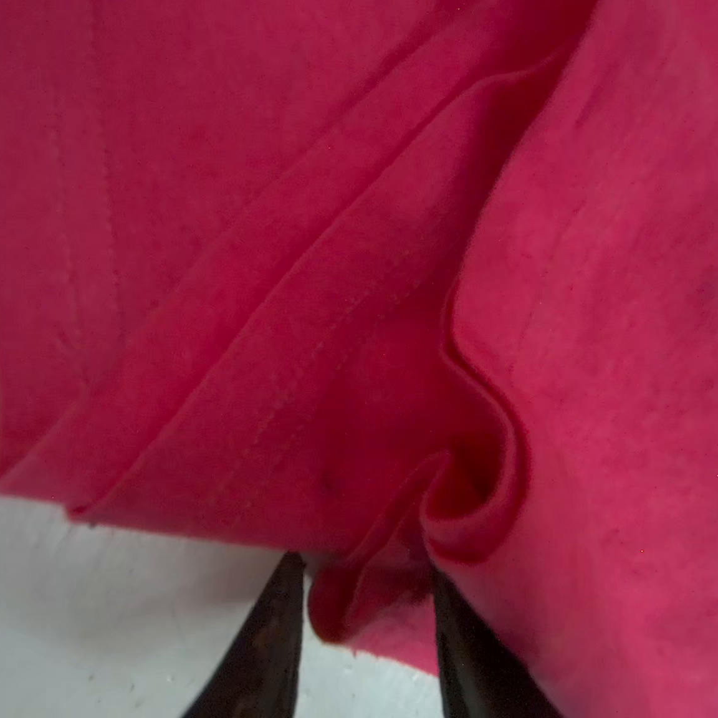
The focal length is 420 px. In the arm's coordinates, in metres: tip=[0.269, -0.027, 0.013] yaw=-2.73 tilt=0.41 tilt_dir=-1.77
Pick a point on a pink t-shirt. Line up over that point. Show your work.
Pink t-shirt: at (674, 358)
Spot straight below the gripper: (364, 580)
Offset right in the picture ≈ 0.066 m
Offset up in the picture ≈ 0.046 m
Picture right, in the arm's axes = (cos(yaw), sin(yaw)) = (cos(-2.73), sin(-2.73)) = (-0.916, -0.400)
Picture up, in the arm's axes = (-sin(yaw), cos(yaw)) = (0.400, -0.916)
Move = offset right · picture right + offset up · picture up = 0.066 · (-0.916, -0.400) + 0.046 · (0.400, -0.916) = (-0.042, -0.069) m
Goal = tip + move = (0.269, -0.027) + (-0.042, -0.069) = (0.227, -0.096) m
Length of the move = √((-0.042)² + (-0.069)²) = 0.081 m
Lined up before the move (within 0.02 m)? 0.081 ≥ 0.02, so no
